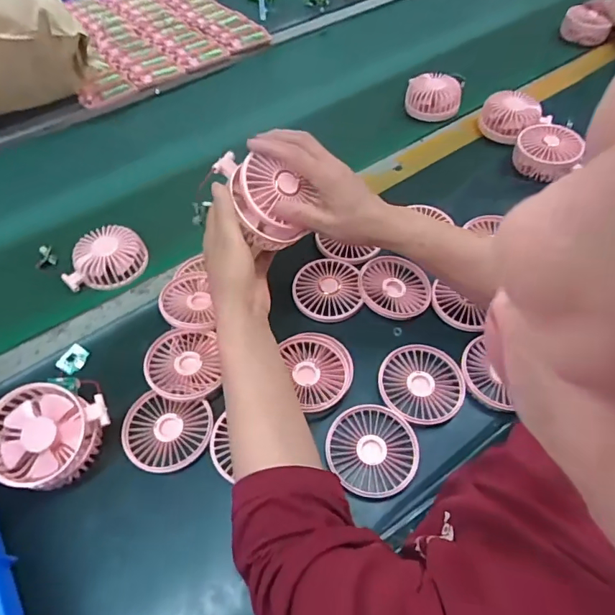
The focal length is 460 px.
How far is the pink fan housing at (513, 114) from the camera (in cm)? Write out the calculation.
Opposite edges: (478, 116), (542, 116)
Physical size ≈ 10.0 cm
Size in pixels = 542 - 478 = 64 px
Distance = focal length · physical size / size in pixels = 460 · 10.0 / 64 = 71.9 cm
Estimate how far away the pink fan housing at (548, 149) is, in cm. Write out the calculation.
Opposite edges: (512, 152), (584, 152)
Physical size ≈ 10.4 cm
Size in pixels = 584 - 512 = 72 px
Distance = focal length · physical size / size in pixels = 460 · 10.4 / 72 = 66.4 cm
